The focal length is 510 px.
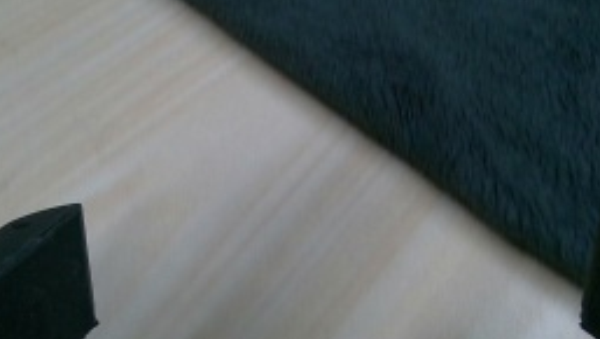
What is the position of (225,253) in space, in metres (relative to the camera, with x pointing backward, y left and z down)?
(-0.130, 0.019, 0.022)

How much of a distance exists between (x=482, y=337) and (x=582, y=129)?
0.234ft

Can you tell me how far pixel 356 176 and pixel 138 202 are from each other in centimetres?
6.0

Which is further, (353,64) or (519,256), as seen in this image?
(353,64)

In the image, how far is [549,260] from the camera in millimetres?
132

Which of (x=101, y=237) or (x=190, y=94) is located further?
(x=190, y=94)

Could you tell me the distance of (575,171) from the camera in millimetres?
142

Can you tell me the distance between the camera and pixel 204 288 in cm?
12.4

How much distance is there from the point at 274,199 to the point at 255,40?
0.186 feet

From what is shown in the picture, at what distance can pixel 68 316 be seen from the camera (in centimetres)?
7.7

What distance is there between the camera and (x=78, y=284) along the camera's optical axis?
0.080m

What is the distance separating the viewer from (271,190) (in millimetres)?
140

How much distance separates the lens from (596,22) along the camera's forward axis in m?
0.177

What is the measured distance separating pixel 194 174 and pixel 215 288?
3.4cm

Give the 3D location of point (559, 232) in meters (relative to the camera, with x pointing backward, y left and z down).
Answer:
(-0.133, -0.068, 0.017)

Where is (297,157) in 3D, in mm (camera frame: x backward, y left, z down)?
(-147, 1, -3)

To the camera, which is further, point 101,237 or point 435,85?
point 435,85

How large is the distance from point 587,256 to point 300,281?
74mm

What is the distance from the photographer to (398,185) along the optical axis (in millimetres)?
144

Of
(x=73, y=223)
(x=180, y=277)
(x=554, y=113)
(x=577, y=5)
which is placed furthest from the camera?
(x=577, y=5)

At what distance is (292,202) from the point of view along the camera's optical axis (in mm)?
139

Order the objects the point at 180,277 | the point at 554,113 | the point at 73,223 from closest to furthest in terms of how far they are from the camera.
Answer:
the point at 73,223, the point at 180,277, the point at 554,113

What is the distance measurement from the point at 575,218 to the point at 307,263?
72mm
